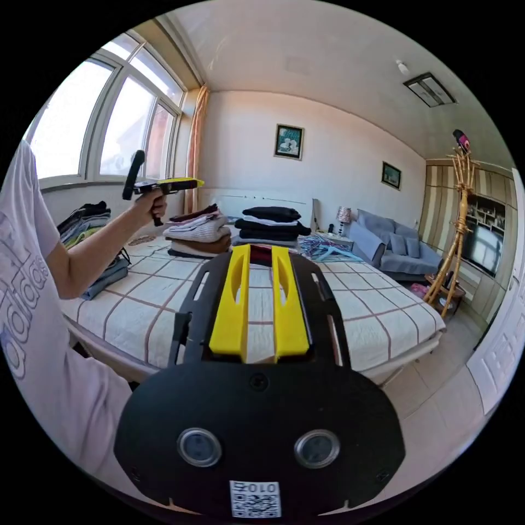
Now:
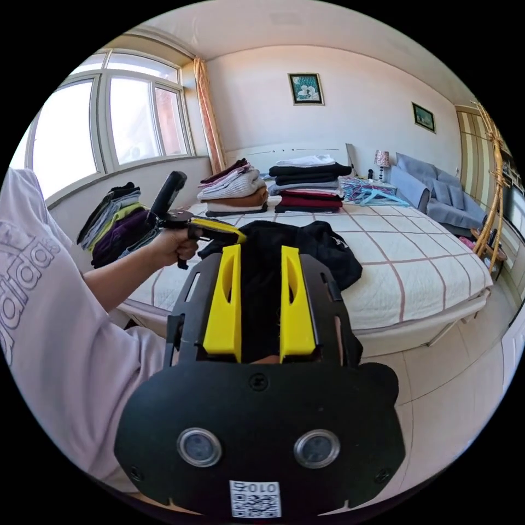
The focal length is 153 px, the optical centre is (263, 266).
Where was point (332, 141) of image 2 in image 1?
[300, 195]
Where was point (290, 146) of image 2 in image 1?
[261, 195]
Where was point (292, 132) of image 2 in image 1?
[266, 181]
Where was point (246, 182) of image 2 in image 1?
[212, 229]
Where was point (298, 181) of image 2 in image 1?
[260, 237]
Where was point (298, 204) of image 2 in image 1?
[258, 257]
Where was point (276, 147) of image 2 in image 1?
[248, 193]
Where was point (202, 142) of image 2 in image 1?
[181, 173]
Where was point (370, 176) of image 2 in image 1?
[330, 230]
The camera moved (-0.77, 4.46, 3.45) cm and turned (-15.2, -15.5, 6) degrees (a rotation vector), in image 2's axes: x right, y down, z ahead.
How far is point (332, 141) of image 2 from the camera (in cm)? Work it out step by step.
Same point in image 1: (300, 195)
Lens distortion: too large to triangulate
Depth ~ 160.3 cm
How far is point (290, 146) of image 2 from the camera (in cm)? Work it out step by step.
Same point in image 1: (261, 195)
Lens distortion: too large to triangulate
Depth ~ 179.2 cm
